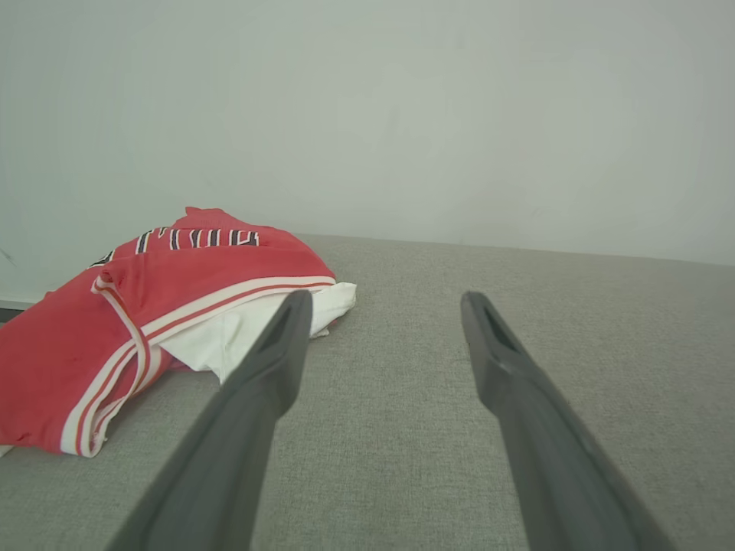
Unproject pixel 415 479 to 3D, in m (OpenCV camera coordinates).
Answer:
(0.028, 0.121, 0.212)

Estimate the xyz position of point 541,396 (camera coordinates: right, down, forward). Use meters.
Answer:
(0.034, 0.023, 0.070)

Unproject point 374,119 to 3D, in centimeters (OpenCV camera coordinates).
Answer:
(1.1, -24.8, 59.9)

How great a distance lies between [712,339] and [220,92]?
0.702 meters

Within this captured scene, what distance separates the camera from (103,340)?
25.6 centimetres

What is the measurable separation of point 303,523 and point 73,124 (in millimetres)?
735

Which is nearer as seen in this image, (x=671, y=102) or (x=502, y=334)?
(x=502, y=334)

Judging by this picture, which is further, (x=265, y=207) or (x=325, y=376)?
(x=265, y=207)

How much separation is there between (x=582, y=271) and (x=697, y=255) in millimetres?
445

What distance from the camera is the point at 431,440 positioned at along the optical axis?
0.231m

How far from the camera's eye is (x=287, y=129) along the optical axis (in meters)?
0.610

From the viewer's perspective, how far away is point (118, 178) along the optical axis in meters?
0.656

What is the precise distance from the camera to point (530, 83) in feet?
1.858

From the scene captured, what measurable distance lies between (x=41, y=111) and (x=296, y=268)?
0.615 meters

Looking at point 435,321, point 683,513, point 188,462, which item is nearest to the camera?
point 188,462

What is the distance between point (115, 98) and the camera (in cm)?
59.8

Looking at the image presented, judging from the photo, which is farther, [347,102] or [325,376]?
[347,102]

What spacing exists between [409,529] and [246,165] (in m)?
0.598

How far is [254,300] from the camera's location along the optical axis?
0.302 metres

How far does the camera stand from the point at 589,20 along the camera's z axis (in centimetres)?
52.6

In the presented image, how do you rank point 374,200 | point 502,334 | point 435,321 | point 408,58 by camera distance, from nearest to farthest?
point 502,334, point 435,321, point 408,58, point 374,200

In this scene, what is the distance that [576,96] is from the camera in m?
0.571

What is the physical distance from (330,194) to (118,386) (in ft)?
1.569
